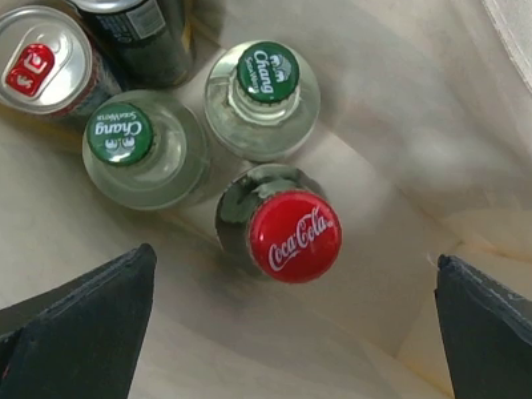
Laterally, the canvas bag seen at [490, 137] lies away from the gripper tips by 89 mm to the right.
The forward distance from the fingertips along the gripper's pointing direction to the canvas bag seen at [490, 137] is 103 mm.
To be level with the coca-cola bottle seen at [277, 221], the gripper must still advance 8 mm.
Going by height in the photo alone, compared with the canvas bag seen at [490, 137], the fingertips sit lower.
